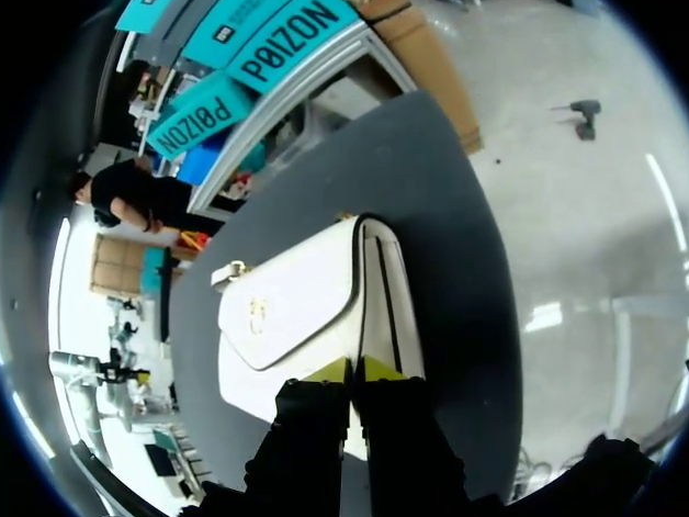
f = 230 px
In camera coordinates, the spot at (373, 110) has a depth of 211 mm.
The camera is separated from the spot at (413, 203) by 164 mm.
Given the spot at (455, 290) and the spot at (339, 393), the farther one from the lens is the spot at (455, 290).
Measured point to point, the spot at (373, 110) and the spot at (413, 203) are 128 mm apart.
The actual distance between the spot at (455, 290) and the spot at (205, 334) is close to 485 mm.
The camera is separated from the spot at (339, 308) by 121 mm.
